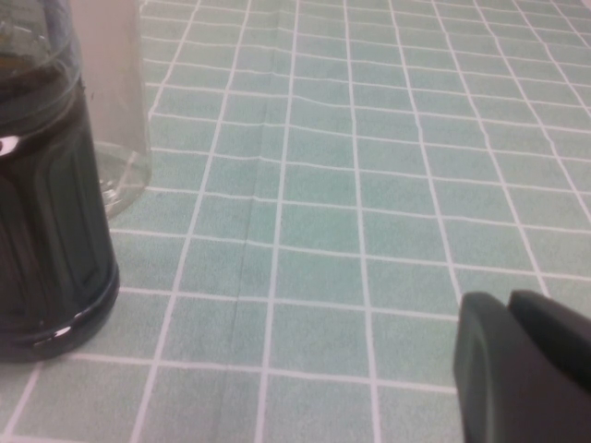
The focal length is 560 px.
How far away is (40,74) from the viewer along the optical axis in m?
0.172

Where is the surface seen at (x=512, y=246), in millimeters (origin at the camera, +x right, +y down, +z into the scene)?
(129, 8, 332)

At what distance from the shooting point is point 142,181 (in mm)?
335

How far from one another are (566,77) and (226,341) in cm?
41.4

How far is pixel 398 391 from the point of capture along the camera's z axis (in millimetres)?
254

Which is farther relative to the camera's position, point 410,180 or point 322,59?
point 322,59

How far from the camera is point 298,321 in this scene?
0.909 ft

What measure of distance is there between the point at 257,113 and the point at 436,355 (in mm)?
228

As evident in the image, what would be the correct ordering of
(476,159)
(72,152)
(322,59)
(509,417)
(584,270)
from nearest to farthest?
(509,417) < (72,152) < (584,270) < (476,159) < (322,59)

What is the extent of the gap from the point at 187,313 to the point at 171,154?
13.3 centimetres

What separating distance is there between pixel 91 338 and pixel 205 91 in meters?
0.233

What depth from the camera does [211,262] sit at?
0.301 meters

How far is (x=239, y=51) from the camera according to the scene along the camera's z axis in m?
0.484

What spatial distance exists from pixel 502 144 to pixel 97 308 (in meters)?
0.306

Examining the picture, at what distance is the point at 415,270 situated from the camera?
31.0 cm

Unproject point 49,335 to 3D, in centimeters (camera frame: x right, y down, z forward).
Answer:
(-10.2, 4.2, 23.5)

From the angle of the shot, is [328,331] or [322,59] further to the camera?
[322,59]

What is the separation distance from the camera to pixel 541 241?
33.8cm

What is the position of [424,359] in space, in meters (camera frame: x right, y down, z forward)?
(0.062, 0.060, 0.268)

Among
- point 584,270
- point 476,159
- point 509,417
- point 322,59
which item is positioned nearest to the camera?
point 509,417

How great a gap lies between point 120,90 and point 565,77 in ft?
1.323

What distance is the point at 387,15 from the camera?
1.879ft

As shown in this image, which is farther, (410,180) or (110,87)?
(410,180)
